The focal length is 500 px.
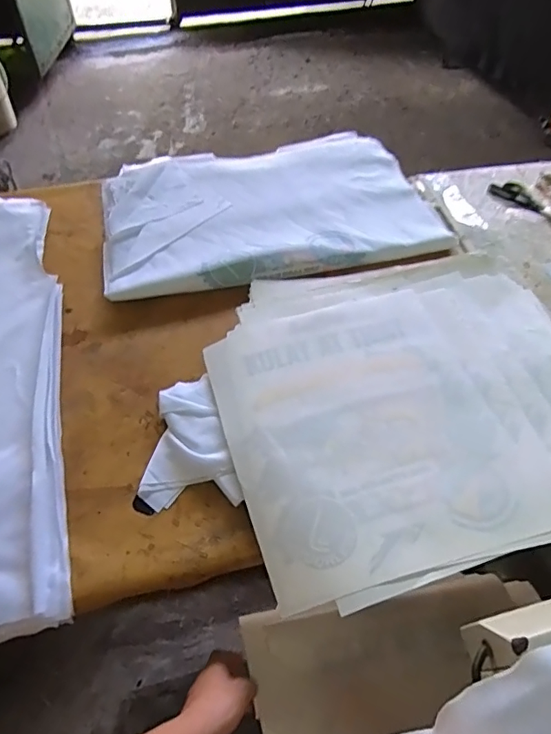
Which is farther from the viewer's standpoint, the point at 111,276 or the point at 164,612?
the point at 164,612

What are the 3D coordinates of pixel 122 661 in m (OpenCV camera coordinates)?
(-0.341, 0.659, 1.122)

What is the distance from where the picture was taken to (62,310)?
2.438 ft

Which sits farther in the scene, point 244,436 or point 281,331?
point 281,331

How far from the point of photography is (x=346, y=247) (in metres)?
0.799

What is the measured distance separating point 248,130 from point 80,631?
2.317 meters

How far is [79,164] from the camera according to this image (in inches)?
93.12

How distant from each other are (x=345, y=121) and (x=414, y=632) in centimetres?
250.2

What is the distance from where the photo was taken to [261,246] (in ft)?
2.632

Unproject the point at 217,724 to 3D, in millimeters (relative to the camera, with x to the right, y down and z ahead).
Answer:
(-53, 323, 453)

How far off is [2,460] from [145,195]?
503mm

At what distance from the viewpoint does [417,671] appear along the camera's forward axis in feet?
1.965

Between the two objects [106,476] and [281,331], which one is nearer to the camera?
[106,476]

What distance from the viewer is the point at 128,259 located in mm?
776

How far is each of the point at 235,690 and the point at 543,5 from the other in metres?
2.670

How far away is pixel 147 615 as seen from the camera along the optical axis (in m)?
1.178

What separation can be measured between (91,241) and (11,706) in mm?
973

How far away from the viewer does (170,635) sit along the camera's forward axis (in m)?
1.159

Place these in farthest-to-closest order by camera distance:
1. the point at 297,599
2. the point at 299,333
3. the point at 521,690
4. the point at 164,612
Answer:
the point at 164,612, the point at 299,333, the point at 297,599, the point at 521,690

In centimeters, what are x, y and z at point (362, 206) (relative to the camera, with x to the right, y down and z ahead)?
(14.8, -27.3, 85.2)

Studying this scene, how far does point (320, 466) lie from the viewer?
0.556 m

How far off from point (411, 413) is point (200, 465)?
256mm

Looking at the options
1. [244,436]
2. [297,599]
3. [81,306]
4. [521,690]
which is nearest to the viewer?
[521,690]
